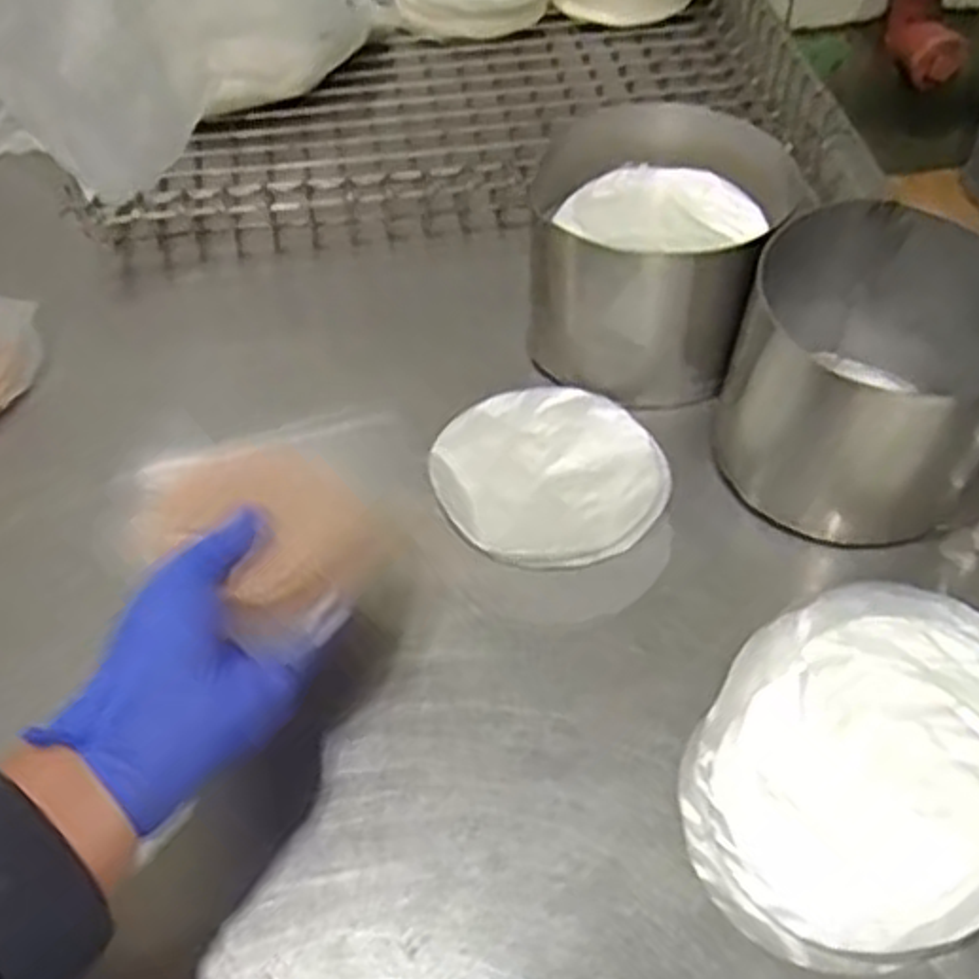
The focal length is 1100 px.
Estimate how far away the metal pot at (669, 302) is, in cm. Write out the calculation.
Opposite edges: (669, 102), (669, 409)
Real span ~ 17.6 cm
Span in the image = 409 - 102 = 307 px
Depth = focal length * real span / span in the image = 1100 * 17.6 / 307 = 63.1 cm
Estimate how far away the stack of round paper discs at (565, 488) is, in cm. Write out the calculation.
Opposite edges: (429, 478), (672, 478)
Real span ~ 13.3 cm
Span in the image = 672 - 429 = 243 px
Depth = focal length * real span / span in the image = 1100 * 13.3 / 243 = 60.2 cm
